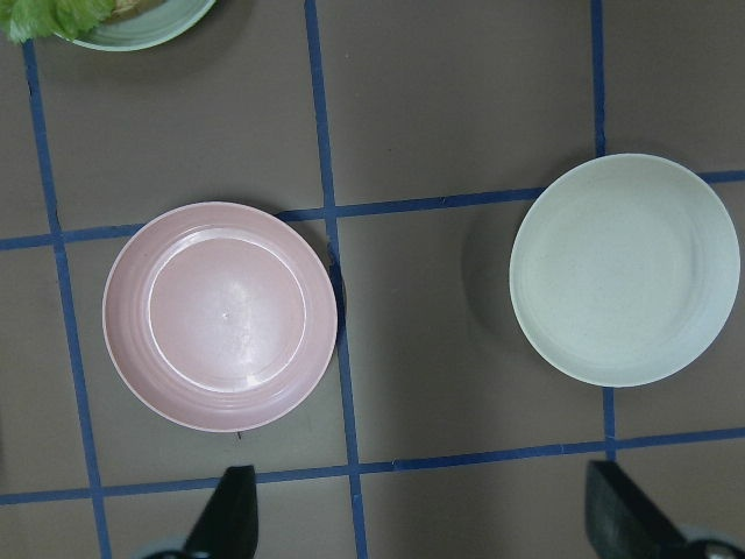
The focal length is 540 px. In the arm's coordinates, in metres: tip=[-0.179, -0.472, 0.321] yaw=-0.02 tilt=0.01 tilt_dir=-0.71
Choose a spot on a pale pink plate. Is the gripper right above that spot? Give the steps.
Pale pink plate: at (221, 303)
Spot straight below the gripper: (385, 302)
Offset right in the picture ≈ -0.149 m
Offset up in the picture ≈ 0.001 m
Picture right, in the arm's axes = (cos(yaw), sin(yaw)) = (cos(-0.02), sin(-0.02)) = (1.000, -0.020)
Picture up, in the arm's axes = (-sin(yaw), cos(yaw)) = (0.020, 1.000)
Move = offset right * picture right + offset up * picture up = -0.149 * (1.000, -0.020) + 0.001 * (0.020, 1.000) = (-0.149, 0.004) m
Target = tip + move = (-0.179, -0.472) + (-0.149, 0.004) = (-0.328, -0.468) m
Length of the move = sqrt((-0.149)^2 + 0.004^2) = 0.149 m
Lined up (within 0.02 m)? 0.149 >= 0.02, so no
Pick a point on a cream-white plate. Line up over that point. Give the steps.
Cream-white plate: at (624, 264)
Spot straight below the gripper: (385, 302)
Offset right in the picture ≈ 0.214 m
Offset up in the picture ≈ 0.033 m
Picture right, in the arm's axes = (cos(yaw), sin(yaw)) = (cos(-0.02), sin(-0.02)) = (1.000, -0.020)
Picture up, in the arm's axes = (-sin(yaw), cos(yaw)) = (0.020, 1.000)
Move = offset right * picture right + offset up * picture up = 0.214 * (1.000, -0.020) + 0.033 * (0.020, 1.000) = (0.215, 0.029) m
Target = tip + move = (-0.179, -0.472) + (0.215, 0.029) = (0.036, -0.443) m
Length of the move = sqrt(0.215^2 + 0.029^2) = 0.217 m
Lined up before moving (within 0.02 m)? 0.217 >= 0.02, so no
